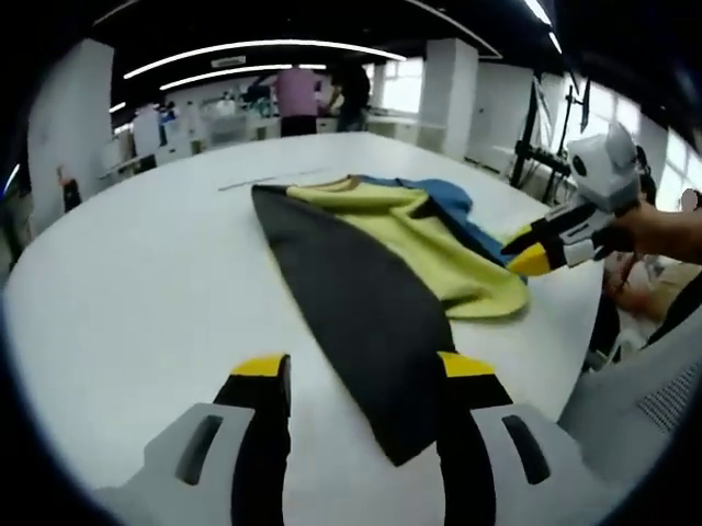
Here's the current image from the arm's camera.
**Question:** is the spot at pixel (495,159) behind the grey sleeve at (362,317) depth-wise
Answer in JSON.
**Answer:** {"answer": true}

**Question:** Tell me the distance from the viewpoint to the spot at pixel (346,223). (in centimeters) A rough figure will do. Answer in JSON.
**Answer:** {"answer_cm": 27}

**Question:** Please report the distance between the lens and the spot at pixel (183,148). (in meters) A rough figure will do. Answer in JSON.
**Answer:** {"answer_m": 1.51}

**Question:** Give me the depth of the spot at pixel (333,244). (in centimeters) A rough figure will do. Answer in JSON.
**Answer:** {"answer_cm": 24}

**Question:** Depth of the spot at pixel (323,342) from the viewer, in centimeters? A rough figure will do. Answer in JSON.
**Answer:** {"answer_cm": 16}

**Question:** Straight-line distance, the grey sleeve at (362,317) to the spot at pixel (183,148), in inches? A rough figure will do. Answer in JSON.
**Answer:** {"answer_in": 93}

